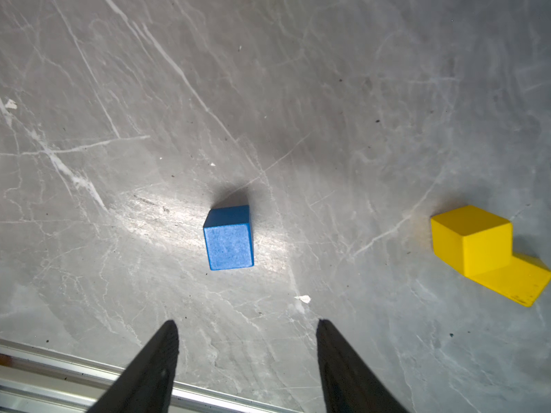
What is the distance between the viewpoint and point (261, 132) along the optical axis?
6.11 inches

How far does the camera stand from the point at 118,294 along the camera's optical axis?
0.595 ft

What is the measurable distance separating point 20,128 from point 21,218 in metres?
0.064

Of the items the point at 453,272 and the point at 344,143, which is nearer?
the point at 344,143

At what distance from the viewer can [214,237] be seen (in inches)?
5.67

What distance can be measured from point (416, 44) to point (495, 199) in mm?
122

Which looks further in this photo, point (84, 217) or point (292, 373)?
point (292, 373)

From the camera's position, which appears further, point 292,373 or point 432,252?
point 292,373

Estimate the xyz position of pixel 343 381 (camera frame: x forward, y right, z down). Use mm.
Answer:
(74, 20, 49)

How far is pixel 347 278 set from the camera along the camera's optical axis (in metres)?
0.199

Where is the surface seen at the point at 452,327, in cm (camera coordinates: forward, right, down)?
(22.6, 15.2, 9.8)

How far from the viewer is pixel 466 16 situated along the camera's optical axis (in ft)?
0.489

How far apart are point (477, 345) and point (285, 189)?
0.224 m

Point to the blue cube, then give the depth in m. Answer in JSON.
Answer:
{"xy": [227, 237], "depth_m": 0.145}

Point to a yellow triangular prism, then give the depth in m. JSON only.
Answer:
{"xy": [515, 282], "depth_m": 0.191}

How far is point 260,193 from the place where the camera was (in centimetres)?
16.8

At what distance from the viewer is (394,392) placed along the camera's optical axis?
0.806ft

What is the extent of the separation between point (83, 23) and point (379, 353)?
0.326 meters

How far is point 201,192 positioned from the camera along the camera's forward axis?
6.42 inches

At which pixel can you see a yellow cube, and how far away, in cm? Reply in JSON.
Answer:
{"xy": [471, 239], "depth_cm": 16.4}
